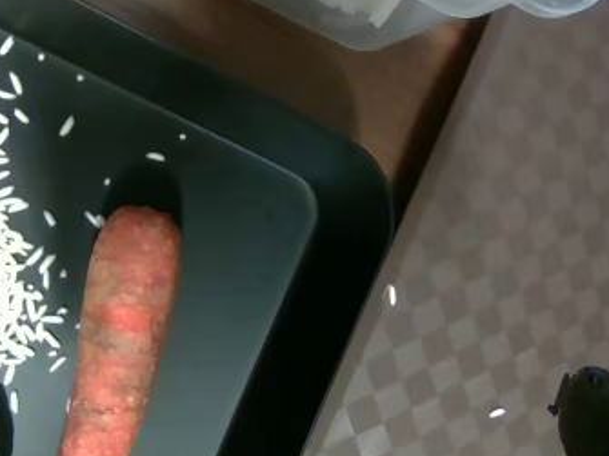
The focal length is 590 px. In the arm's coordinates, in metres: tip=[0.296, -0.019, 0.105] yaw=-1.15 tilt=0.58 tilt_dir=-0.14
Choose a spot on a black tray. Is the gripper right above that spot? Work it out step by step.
Black tray: at (224, 175)
Going straight down, the gripper lands at: (180, 310)
Gap right in the image ≈ 0.018 m
Gap up in the image ≈ 0.043 m
Image right, in the arm's axes = (cos(yaw), sin(yaw)) = (cos(-1.15), sin(-1.15)) = (0.408, -0.913)
Image up, in the arm's axes = (-sin(yaw), cos(yaw)) = (0.913, 0.408)
Move = gap right × image right + gap up × image up = 0.018 × (0.408, -0.913) + 0.043 × (0.913, 0.408) = (0.047, 0.001) m
New position = tip + move = (0.296, -0.019) + (0.047, 0.001) = (0.343, -0.018) m
Length of the move = √(0.047² + 0.001²) = 0.047 m
Lined up (within 0.02 m)? 0.047 ≥ 0.02, so no
